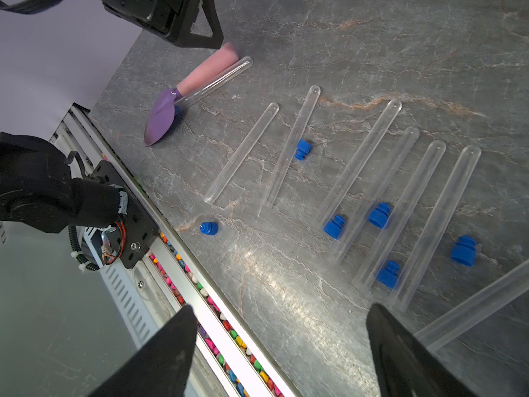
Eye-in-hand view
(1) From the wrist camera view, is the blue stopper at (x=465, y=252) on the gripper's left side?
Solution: No.
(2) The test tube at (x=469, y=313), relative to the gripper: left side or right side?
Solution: right
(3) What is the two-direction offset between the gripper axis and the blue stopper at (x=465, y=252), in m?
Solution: 0.149 to the right, 0.034 down
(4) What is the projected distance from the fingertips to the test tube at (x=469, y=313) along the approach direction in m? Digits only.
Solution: 0.060
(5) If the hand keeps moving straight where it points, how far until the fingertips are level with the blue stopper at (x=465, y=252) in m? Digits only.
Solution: 0.080
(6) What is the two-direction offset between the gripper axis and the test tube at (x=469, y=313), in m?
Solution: 0.152 to the right, 0.075 down
